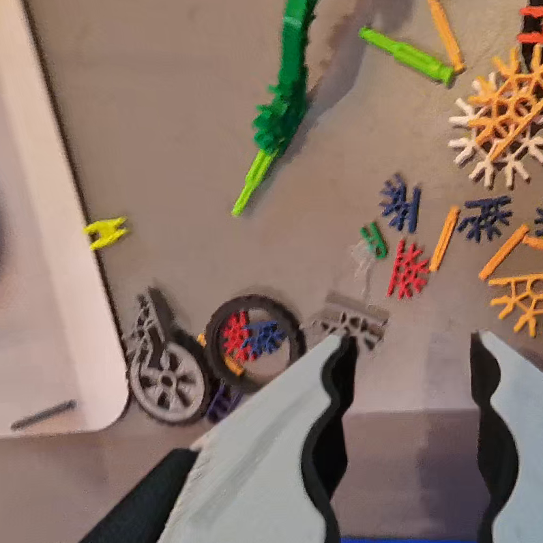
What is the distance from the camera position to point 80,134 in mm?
288

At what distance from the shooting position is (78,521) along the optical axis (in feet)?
1.04

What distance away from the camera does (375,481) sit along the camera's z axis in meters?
0.24

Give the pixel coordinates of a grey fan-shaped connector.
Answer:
(351, 320)

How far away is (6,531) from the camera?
0.34 metres

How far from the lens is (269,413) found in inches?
4.07

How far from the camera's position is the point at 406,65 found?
8.65 inches
